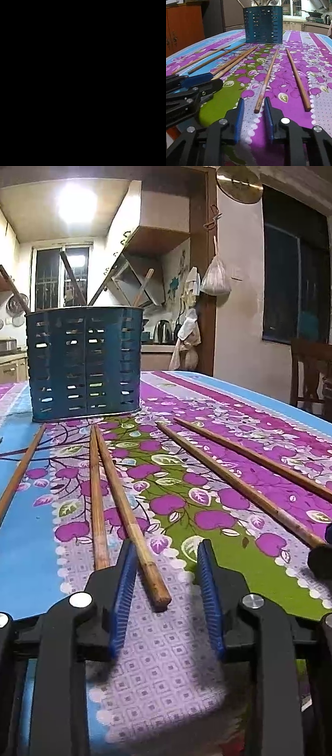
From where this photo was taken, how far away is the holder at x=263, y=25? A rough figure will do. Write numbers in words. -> thirty-two centimetres
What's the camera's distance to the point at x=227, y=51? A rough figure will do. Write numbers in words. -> thirty-one centimetres
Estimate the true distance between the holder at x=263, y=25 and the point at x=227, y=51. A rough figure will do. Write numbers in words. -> fifteen centimetres
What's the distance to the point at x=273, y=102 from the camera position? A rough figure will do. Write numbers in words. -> thirteen centimetres
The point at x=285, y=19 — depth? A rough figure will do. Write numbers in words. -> two hundred sixty-two centimetres
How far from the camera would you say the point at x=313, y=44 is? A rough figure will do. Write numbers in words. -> thirty-five centimetres
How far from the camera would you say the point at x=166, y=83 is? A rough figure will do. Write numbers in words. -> thirteen centimetres
